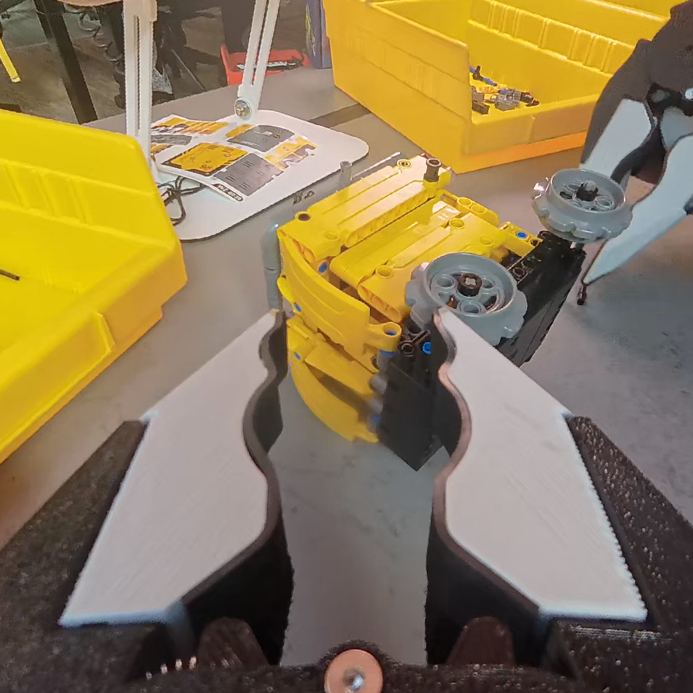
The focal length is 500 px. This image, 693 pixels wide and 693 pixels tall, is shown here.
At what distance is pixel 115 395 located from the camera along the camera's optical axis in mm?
264

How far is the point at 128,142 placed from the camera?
250 mm

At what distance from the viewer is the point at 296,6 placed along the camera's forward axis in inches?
32.14

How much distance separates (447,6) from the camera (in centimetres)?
61.4

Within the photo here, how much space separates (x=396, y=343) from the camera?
17.4 cm

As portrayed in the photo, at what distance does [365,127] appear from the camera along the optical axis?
526 mm

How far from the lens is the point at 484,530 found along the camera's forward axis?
0.071 meters

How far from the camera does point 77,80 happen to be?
1.801 meters

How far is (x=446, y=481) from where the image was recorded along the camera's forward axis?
79 millimetres

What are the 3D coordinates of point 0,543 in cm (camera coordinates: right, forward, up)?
(-14.0, 20.7, -8.1)
